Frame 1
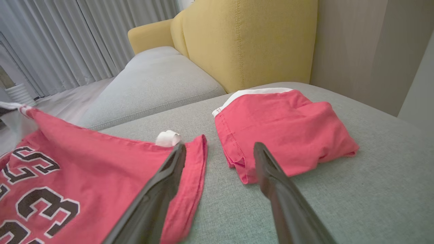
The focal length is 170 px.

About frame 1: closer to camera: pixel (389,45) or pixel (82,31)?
Pixel (389,45)
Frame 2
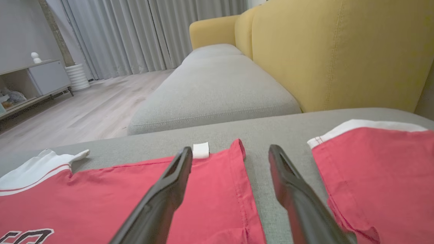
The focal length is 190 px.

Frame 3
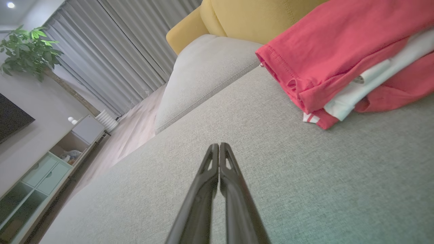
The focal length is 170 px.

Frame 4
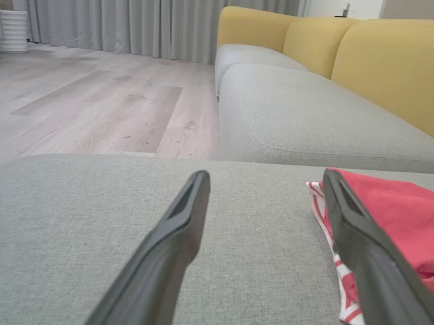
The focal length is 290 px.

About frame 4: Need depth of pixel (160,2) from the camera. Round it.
322 centimeters
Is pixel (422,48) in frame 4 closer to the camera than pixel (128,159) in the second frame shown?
No
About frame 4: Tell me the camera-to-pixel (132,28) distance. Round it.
334 centimeters
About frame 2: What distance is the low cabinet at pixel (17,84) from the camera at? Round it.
213 centimeters
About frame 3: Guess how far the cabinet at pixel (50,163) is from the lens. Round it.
181 centimeters
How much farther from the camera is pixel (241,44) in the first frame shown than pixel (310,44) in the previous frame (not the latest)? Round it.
32 centimeters
